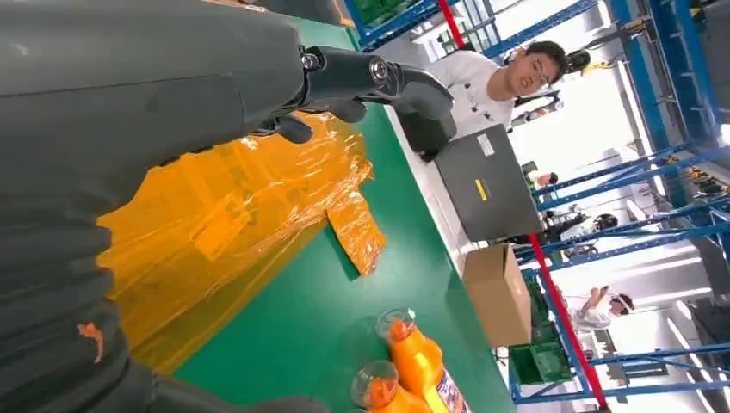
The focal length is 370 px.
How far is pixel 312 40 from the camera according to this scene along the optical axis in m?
0.710
